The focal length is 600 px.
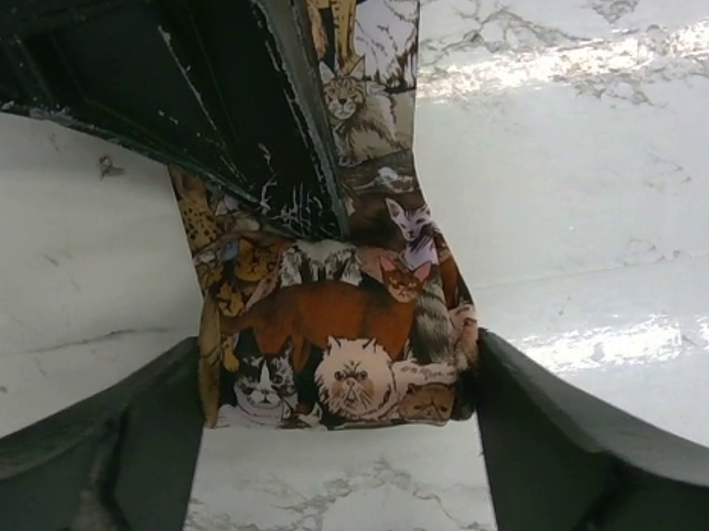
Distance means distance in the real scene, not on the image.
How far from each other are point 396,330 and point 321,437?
73 millimetres

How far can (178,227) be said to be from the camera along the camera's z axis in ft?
0.623

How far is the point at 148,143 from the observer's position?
0.497 ft

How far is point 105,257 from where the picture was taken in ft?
0.629

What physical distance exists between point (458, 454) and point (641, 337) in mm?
69

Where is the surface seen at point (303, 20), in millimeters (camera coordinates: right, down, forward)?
(-13, -63, 154)

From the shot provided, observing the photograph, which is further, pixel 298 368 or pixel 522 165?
pixel 522 165

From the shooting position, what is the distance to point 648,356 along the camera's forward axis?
18.9cm

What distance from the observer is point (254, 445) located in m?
0.196

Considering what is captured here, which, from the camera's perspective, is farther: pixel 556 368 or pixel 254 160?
pixel 556 368

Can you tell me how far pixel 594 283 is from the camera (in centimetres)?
18.8

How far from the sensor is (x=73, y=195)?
190mm

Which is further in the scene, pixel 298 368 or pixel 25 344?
pixel 25 344

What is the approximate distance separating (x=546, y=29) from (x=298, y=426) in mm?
136

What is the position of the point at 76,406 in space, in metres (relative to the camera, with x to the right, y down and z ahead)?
(-0.046, 0.023, 0.098)

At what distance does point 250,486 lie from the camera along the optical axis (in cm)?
19.7

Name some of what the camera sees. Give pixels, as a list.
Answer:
- cat-print tie (332,317)

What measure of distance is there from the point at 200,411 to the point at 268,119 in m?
0.072
